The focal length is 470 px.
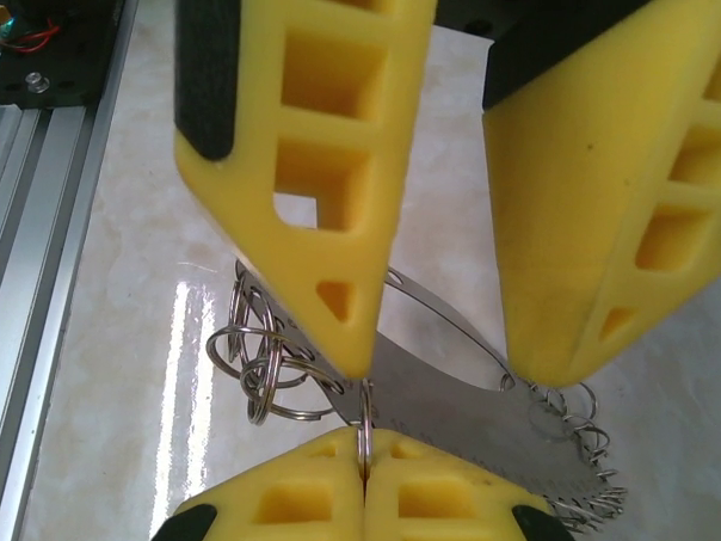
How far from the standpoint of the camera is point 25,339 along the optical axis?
0.785 feet

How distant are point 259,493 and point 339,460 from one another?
0.047 ft

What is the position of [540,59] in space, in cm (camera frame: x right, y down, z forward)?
(3.4, -4.0, 8.9)

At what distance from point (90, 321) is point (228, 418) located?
0.304 ft

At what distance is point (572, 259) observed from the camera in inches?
2.93

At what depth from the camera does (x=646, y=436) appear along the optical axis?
212 millimetres

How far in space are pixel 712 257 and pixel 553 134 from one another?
32 mm

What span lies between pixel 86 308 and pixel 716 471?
1.032ft

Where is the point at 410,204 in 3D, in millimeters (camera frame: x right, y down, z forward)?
(29, -38, 272)

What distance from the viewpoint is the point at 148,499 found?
0.205 m

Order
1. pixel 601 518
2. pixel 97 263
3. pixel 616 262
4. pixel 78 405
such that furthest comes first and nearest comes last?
pixel 97 263
pixel 78 405
pixel 601 518
pixel 616 262

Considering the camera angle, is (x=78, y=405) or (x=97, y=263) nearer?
(x=78, y=405)

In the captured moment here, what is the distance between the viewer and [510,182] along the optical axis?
0.094 meters

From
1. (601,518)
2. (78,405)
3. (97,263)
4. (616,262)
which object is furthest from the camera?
(97,263)

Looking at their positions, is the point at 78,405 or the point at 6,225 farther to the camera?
the point at 6,225

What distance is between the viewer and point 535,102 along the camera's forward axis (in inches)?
3.52

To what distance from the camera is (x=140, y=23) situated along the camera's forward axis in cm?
34.8

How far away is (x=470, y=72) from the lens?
1.046 ft

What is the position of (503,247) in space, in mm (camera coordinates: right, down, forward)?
(29, -5, 94)

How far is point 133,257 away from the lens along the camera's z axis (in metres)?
0.260

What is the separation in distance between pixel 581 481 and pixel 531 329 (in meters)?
0.147

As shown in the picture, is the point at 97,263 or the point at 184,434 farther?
the point at 97,263

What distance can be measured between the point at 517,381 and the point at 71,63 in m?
0.345
